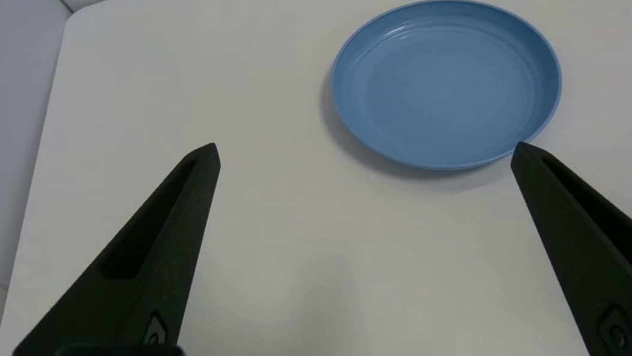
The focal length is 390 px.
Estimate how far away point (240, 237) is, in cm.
32.4
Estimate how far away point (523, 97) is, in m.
0.336
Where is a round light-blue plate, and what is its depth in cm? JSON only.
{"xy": [446, 81], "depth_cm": 36.3}
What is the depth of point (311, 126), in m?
0.371
